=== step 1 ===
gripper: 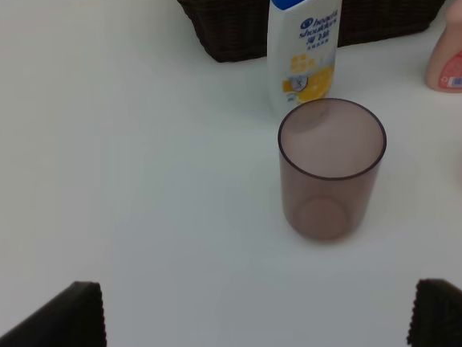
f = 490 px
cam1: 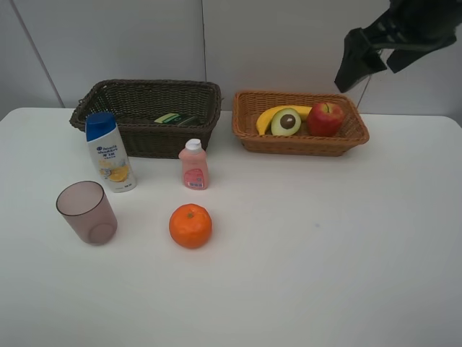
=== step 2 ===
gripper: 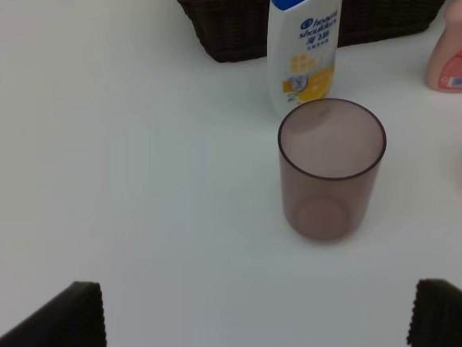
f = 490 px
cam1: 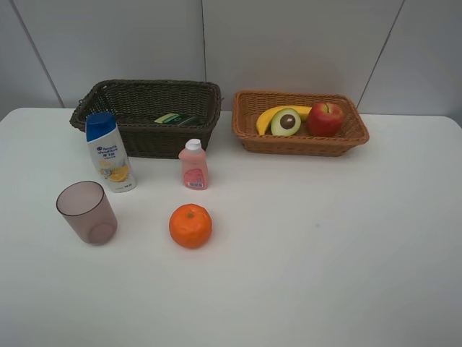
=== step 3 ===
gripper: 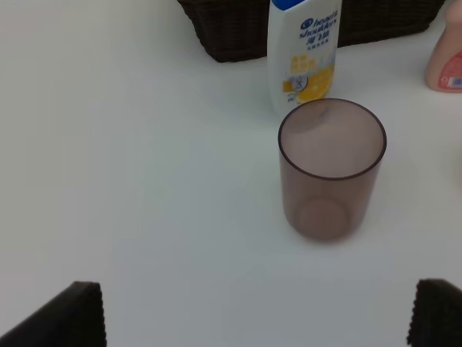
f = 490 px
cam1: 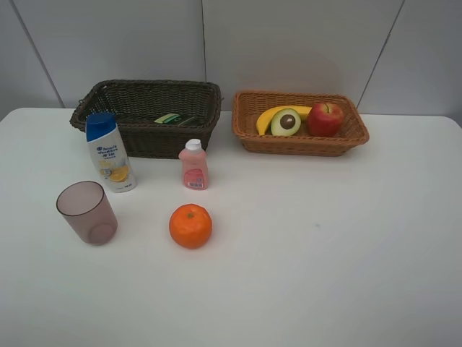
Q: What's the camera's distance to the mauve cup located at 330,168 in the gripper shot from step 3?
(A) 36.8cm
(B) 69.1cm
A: A
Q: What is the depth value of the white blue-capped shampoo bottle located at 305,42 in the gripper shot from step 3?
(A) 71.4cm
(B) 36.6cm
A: B
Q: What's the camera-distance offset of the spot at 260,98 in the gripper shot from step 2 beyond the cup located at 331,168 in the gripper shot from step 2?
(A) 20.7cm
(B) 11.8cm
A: B
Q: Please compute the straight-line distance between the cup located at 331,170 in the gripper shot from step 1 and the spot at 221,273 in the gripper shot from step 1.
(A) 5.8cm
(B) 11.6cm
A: B
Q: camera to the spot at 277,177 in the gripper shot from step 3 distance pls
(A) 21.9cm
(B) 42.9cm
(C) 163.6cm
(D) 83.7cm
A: B
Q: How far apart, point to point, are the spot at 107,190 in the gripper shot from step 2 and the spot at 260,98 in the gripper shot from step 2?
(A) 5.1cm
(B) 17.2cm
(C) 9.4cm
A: B
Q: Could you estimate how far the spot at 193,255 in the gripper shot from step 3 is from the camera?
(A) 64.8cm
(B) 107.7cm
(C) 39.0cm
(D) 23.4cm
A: C
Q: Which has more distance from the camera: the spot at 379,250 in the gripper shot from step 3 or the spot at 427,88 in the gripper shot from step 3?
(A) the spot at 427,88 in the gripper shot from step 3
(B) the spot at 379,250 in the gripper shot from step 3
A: A
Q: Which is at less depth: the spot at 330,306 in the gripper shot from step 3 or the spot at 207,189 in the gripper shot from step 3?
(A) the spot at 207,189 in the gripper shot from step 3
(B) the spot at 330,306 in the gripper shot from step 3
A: B
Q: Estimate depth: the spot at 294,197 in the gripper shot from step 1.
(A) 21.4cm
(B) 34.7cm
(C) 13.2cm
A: B
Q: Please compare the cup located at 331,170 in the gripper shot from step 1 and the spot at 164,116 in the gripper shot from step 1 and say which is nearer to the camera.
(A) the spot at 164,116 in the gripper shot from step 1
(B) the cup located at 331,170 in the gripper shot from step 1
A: B
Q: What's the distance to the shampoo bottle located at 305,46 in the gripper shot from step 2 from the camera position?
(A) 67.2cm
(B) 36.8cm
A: B
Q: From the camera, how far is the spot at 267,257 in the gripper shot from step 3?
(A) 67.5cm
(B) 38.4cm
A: B
